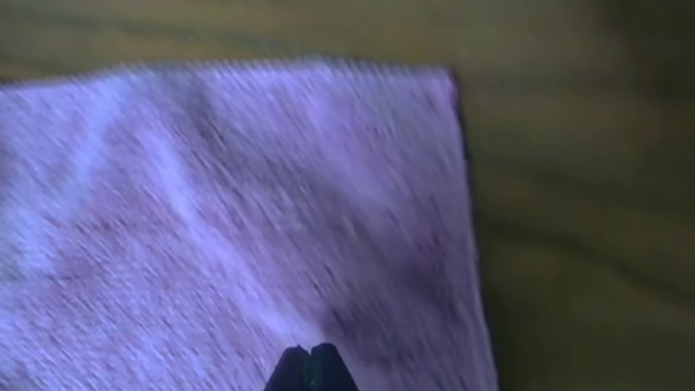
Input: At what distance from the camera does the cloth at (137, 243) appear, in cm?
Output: 12.4 centimeters
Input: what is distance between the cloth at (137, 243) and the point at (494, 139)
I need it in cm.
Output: 9.8 centimeters
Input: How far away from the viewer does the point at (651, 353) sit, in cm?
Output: 10.9 centimeters
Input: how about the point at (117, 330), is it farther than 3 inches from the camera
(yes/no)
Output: Yes
